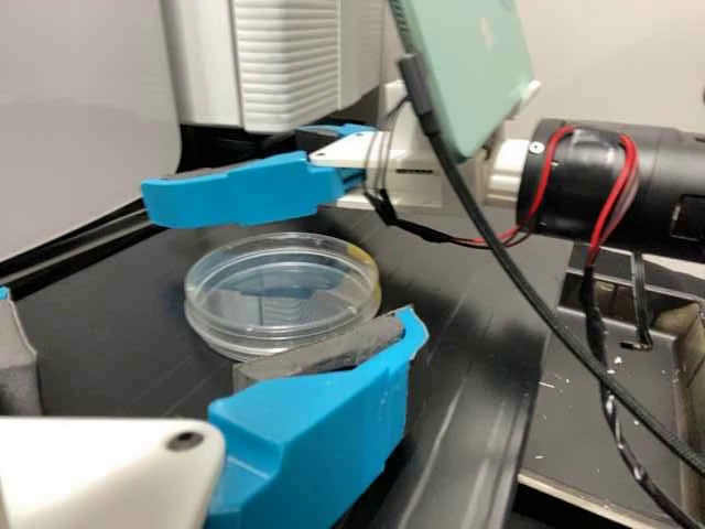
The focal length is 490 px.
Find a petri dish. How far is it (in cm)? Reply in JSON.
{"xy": [272, 292], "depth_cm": 24.0}
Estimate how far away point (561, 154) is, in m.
0.212
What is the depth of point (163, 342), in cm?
22.0
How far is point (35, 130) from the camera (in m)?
0.275
